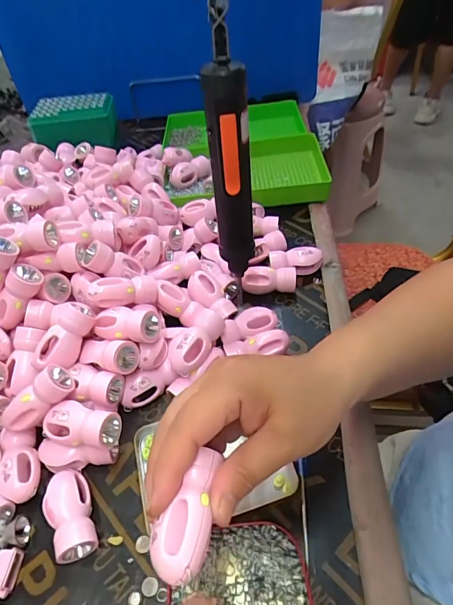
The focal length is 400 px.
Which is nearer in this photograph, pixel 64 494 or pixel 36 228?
pixel 64 494

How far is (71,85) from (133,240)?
56.9 centimetres

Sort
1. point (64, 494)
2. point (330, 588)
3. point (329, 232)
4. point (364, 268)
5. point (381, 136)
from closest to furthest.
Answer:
point (330, 588) < point (64, 494) < point (329, 232) < point (364, 268) < point (381, 136)

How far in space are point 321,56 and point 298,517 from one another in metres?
1.05

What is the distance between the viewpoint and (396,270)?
85.6cm

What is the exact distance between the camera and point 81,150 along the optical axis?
2.077ft

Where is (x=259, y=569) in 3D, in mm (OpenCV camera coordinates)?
(25, 196, 295)

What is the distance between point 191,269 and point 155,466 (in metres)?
0.27

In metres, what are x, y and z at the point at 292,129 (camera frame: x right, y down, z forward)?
(0.139, -0.363, 0.842)

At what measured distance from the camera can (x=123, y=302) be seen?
39.3 centimetres

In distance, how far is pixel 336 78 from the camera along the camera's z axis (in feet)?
3.46

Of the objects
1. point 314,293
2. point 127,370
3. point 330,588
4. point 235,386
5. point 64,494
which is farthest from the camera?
point 314,293

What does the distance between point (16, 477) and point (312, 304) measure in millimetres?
336

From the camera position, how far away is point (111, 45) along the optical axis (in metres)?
0.69

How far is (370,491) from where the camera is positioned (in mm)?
318

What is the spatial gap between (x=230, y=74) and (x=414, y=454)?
1.276 ft

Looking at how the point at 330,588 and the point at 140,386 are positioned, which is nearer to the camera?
the point at 330,588

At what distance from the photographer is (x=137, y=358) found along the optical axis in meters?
0.37

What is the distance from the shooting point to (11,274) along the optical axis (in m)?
0.36

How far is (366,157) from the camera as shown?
5.828ft

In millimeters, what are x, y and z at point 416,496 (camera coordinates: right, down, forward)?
(172, 175, 363)

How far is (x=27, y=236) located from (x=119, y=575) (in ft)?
0.99

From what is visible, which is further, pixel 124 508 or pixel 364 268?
pixel 364 268
